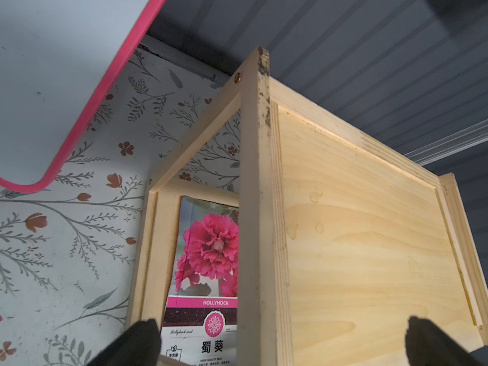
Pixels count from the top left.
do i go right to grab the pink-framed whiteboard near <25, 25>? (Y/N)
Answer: N.
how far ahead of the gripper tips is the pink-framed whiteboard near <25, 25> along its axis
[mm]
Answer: 115
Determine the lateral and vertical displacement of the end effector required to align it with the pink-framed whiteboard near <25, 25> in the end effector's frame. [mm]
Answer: left by 148; up by 95
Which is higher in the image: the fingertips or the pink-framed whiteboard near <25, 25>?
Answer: The pink-framed whiteboard near <25, 25>.
